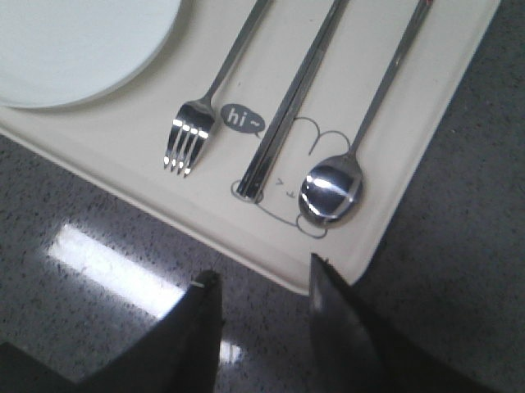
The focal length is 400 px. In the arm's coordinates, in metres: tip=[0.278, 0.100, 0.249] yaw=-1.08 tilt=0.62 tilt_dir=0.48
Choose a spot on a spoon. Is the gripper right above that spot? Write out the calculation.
Spoon: pixel (330, 192)
Spot straight below the gripper: (269, 296)
Error right in the picture ≈ 0.040 m
Error up in the picture ≈ 0.060 m
Picture right, in the arm's axes = (cos(yaw), sin(yaw)) = (cos(-1.08), sin(-1.08)) = (0.471, -0.882)
Picture up, in the arm's axes = (-sin(yaw), cos(yaw)) = (0.882, 0.471)
Move = error right × picture right + error up × picture up = 0.040 × (0.471, -0.882) + 0.060 × (0.882, 0.471) = (0.072, -0.007) m
Goal = tip + move = (0.278, 0.100) + (0.072, -0.007) = (0.350, 0.093) m
Length of the move = √(0.072² + (-0.007)²) = 0.072 m
Lined up (within 0.02 m)? 0.072 ≥ 0.02, so no
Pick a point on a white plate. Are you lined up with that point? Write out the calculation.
White plate: pixel (68, 51)
Spot straight below the gripper: (269, 296)
Error right in the picture ≈ -0.132 m
Error up in the picture ≈ 0.165 m
Picture right, in the arm's axes = (cos(yaw), sin(yaw)) = (cos(-1.08), sin(-1.08)) = (0.471, -0.882)
Picture up, in the arm's axes = (-sin(yaw), cos(yaw)) = (0.882, 0.471)
Move = error right × picture right + error up × picture up = -0.132 × (0.471, -0.882) + 0.165 × (0.882, 0.471) = (0.083, 0.194) m
Goal = tip + move = (0.278, 0.100) + (0.083, 0.194) = (0.361, 0.294) m
Length of the move = √(0.083² + 0.194²) = 0.211 m
Lined up (within 0.02 m)? 0.211 ≥ 0.02, so no
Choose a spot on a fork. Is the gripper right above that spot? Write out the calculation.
Fork: pixel (194, 120)
Spot straight below the gripper: (269, 296)
Error right in the picture ≈ -0.044 m
Error up in the picture ≈ 0.108 m
Picture right, in the arm's axes = (cos(yaw), sin(yaw)) = (cos(-1.08), sin(-1.08)) = (0.471, -0.882)
Picture up, in the arm's axes = (-sin(yaw), cos(yaw)) = (0.882, 0.471)
Move = error right × picture right + error up × picture up = -0.044 × (0.471, -0.882) + 0.108 × (0.882, 0.471) = (0.075, 0.090) m
Goal = tip + move = (0.278, 0.100) + (0.075, 0.090) = (0.353, 0.190) m
Length of the move = √(0.075² + 0.090²) = 0.117 m
Lined up (within 0.02 m)? 0.117 ≥ 0.02, so no
